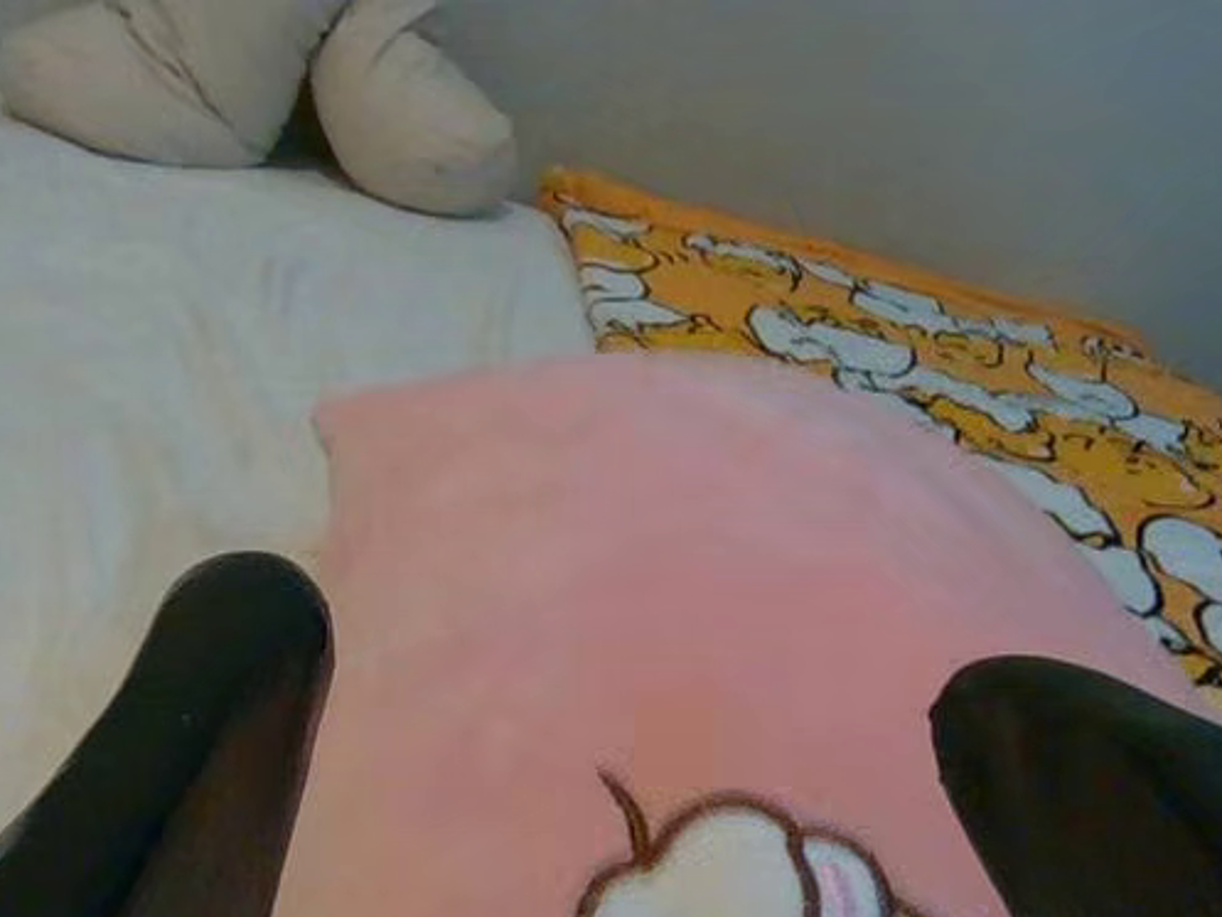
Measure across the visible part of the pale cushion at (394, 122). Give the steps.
Actual size ~ 15.3 cm
Endpoints: (337, 159), (466, 77)
Apparent size = sqrt((466 - 337)**2 + (159 - 77)**2) = 153 px
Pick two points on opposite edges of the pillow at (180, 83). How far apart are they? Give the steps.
Actual size ~ 27.0 cm
Endpoints: (1, 83), (298, 83)
Apparent size = 298 - 1 = 297 px
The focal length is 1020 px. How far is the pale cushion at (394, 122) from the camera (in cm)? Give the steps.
Distance from the camera = focal length * actual size / apparent size = 1020 * 15.3 / 153 = 102.0 cm
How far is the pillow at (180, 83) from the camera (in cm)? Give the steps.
Distance from the camera = focal length * actual size / apparent size = 1020 * 27.0 / 297 = 92.7 cm
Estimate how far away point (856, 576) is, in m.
0.229
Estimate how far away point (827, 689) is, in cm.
19.6
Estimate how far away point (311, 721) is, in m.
0.099
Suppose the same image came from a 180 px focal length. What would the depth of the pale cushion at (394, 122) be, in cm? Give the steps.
Distance from the camera = focal length * actual size / apparent size = 180 * 15.3 / 153 = 18.0 cm
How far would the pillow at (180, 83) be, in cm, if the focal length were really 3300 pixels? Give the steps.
Distance from the camera = focal length * actual size / apparent size = 3300 * 27.0 / 297 = 300.0 cm
